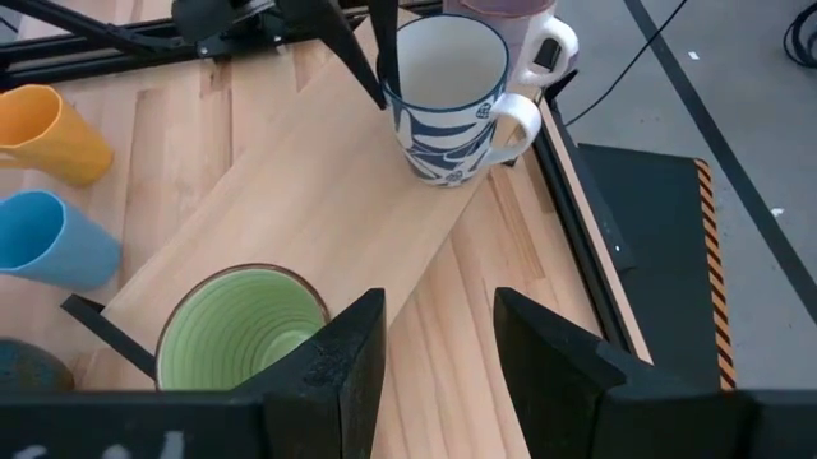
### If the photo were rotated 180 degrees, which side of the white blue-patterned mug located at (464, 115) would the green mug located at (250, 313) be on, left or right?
Right.

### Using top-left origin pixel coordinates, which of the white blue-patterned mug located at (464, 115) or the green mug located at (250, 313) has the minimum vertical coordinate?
The white blue-patterned mug.

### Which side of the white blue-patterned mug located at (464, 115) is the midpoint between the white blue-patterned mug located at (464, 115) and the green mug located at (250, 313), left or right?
Left.

